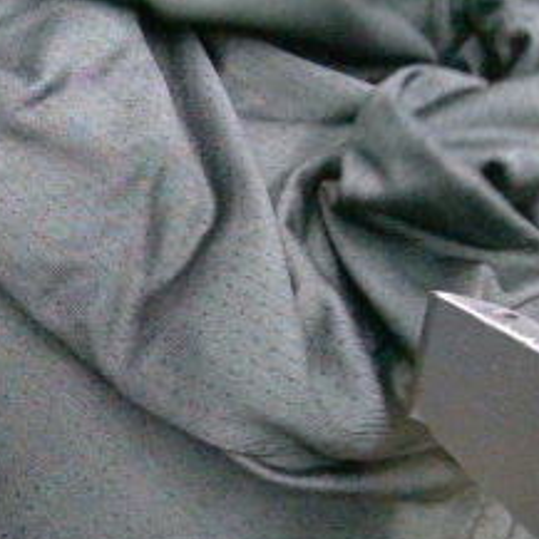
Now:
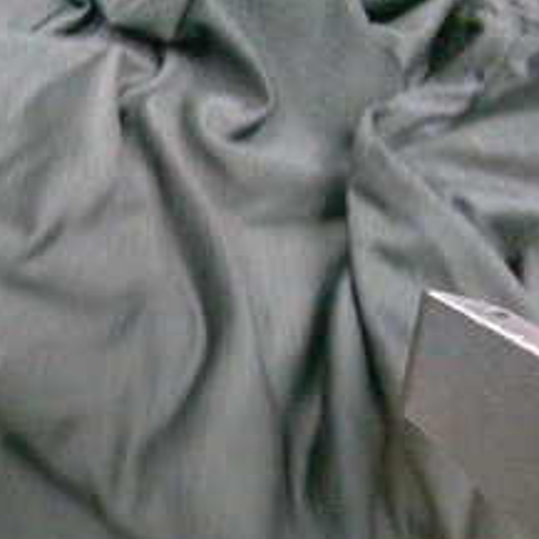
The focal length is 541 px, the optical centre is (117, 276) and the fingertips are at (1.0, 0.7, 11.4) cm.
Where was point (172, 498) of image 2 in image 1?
[171, 348]
